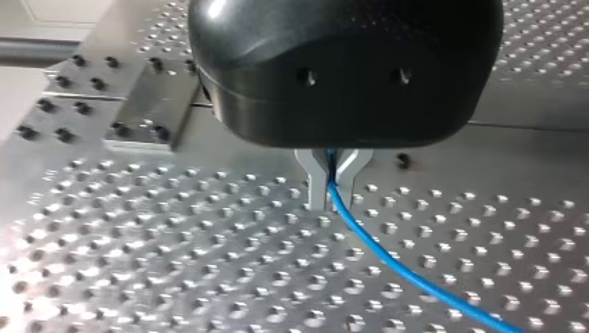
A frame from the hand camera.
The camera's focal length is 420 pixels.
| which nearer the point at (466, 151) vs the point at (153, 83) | point at (466, 151) |
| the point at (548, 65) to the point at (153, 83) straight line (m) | 0.33 |
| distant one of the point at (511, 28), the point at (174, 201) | point at (511, 28) |
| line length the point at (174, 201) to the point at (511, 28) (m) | 0.34 |
